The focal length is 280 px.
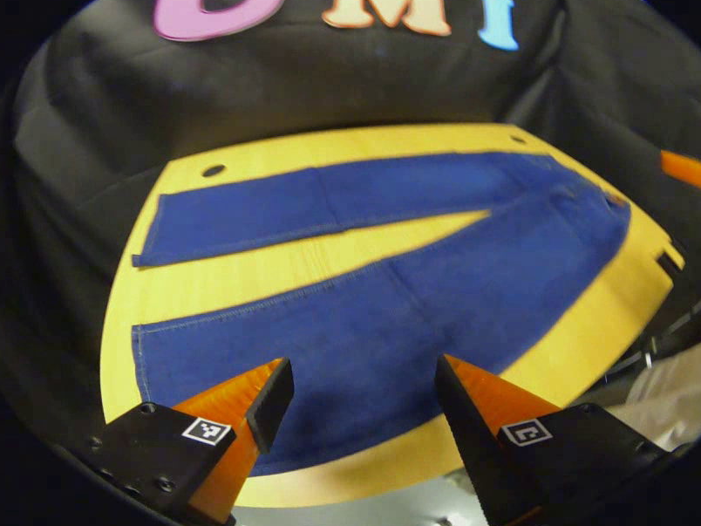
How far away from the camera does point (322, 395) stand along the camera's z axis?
0.192 m

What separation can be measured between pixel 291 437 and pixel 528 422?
0.167 metres

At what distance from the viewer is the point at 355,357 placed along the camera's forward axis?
0.216 m

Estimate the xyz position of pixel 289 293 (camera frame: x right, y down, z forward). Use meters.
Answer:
(-0.059, 0.034, 0.265)

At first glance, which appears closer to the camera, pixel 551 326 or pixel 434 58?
pixel 551 326

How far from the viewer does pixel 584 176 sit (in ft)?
1.598

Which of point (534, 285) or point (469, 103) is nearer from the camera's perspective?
point (534, 285)

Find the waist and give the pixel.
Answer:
(608, 219)

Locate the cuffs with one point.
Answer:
(158, 234)

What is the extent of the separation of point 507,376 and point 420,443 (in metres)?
0.098

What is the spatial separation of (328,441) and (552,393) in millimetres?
193

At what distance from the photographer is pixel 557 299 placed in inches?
9.70

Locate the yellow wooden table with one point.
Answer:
[577, 341]

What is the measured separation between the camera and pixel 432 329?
0.765ft

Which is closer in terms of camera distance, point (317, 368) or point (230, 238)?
point (317, 368)

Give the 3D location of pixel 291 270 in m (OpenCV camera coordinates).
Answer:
(-0.063, 0.010, 0.292)

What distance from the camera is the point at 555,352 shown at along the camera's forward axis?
20.1cm

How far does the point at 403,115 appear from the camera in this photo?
0.621 m

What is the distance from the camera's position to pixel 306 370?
207 mm

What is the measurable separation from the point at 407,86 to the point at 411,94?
27 mm
